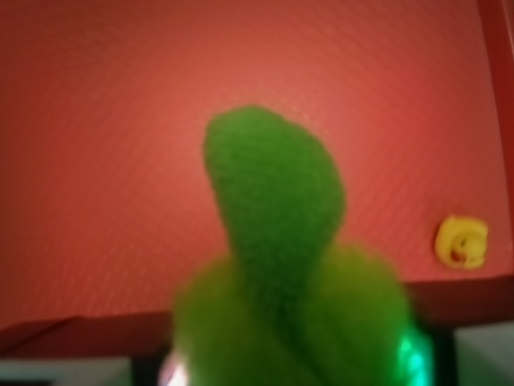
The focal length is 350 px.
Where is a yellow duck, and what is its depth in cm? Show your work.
Position in the image: (461, 244)
Edges: (436, 240), (487, 245)
Apparent size = √((487 − 436)² + (245 − 240)²) = 51 px
True size ≈ 3.2 cm
Depth = focal length × true size ÷ apparent size = 350 × 3.2 ÷ 51 = 22.0 cm
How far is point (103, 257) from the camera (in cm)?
20.1
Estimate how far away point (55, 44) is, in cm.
19.2
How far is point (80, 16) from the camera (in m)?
0.192
